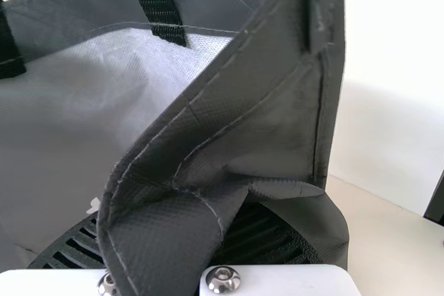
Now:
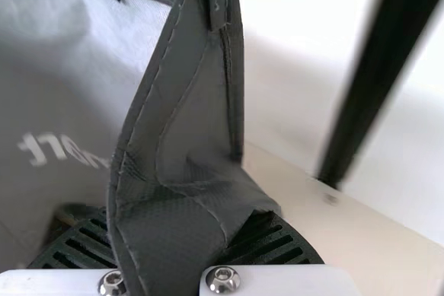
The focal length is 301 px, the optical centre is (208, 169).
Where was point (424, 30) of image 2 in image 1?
out of view
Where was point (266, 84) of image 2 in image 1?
[363, 112]
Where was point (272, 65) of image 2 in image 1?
[372, 91]
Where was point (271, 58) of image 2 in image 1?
[371, 84]
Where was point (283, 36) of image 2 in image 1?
[389, 57]
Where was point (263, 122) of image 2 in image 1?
[357, 155]
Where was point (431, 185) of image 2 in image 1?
out of view
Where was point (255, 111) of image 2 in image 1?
[347, 143]
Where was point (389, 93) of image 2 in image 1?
out of view
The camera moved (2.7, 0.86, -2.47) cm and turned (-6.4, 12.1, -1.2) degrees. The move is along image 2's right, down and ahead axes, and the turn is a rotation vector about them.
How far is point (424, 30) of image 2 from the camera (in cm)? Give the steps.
Match in image 1: out of view, so can't triangulate
Depth ≈ 20.7 cm
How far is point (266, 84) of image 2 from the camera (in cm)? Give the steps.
Match in image 1: (363, 112)
Lens distortion: small
With the camera's turn undone = (363, 112) rotated by (6.4, -12.1, 1.2) degrees = (294, 85)
Shift in x = 294 - 266 = 28 px
Pixels from centre = 294 - 208 = 86 px
Depth = (focal length · move right - pixels from centre · move ahead) / shift = (301 · 2.7 - 86 · (-2.47)) / 28 = (812.7 - (-212.42)) / 28 = 1025.12 / 28 = 36.6 cm
